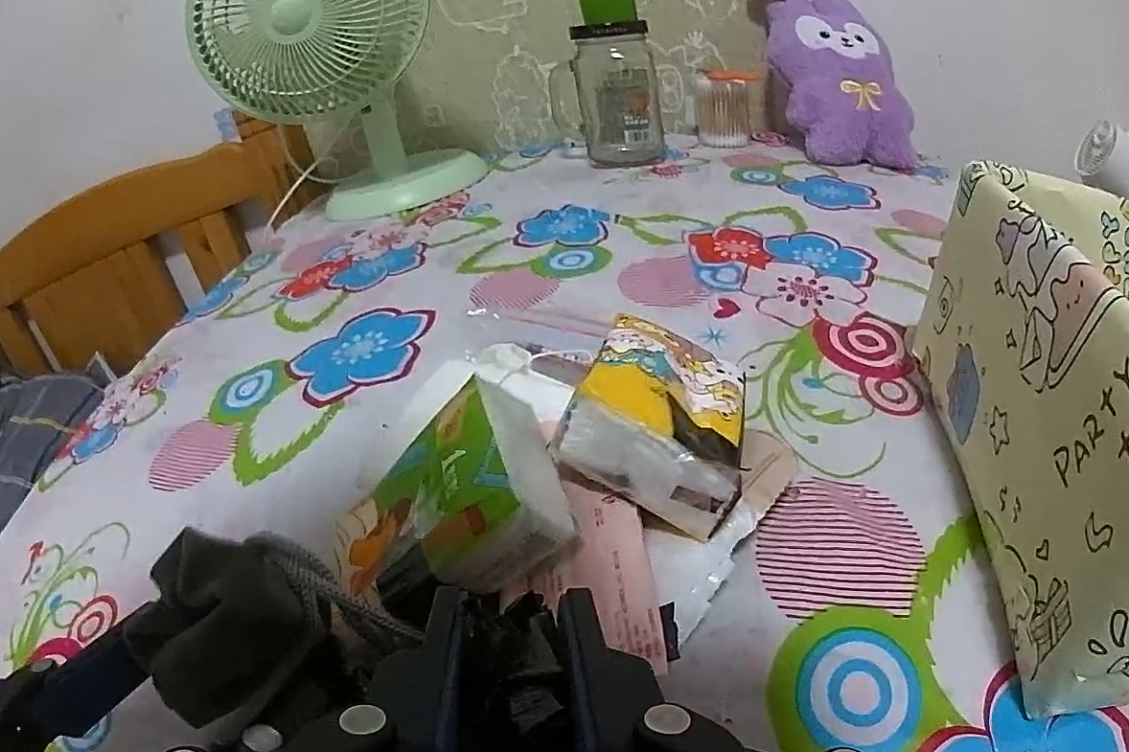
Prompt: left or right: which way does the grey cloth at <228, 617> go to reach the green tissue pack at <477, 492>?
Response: right

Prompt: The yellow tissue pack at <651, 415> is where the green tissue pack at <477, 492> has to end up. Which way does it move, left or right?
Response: right

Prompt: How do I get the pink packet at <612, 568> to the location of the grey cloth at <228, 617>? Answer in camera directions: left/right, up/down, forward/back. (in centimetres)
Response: left by 8.9 / down by 0.9 / back by 2.2

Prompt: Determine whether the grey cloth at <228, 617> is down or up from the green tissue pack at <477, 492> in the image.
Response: down

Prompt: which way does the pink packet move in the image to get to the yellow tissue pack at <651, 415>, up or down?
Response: up

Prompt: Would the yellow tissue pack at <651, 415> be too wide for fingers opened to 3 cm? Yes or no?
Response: Yes.

